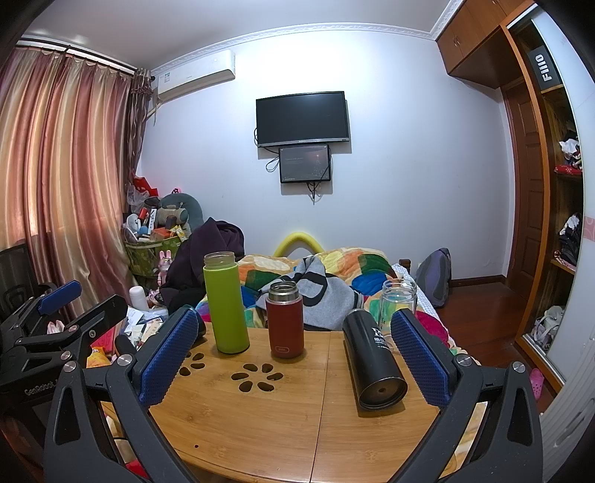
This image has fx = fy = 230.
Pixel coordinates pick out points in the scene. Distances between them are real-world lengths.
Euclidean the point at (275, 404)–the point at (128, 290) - 77 in
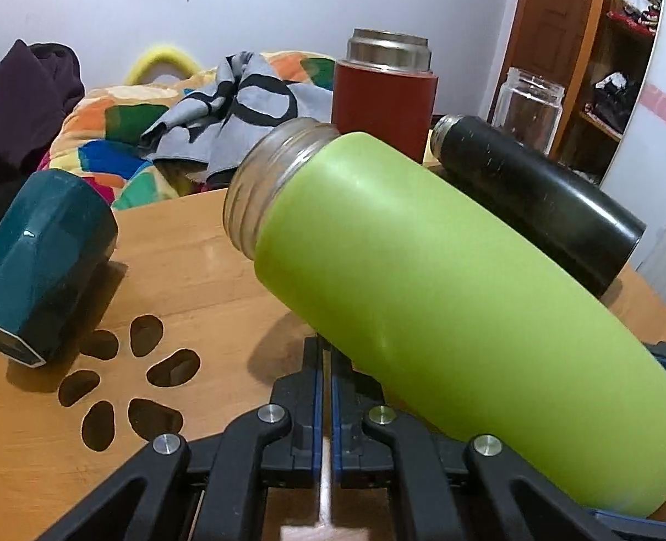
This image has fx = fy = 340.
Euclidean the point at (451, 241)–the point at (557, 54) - 95 in
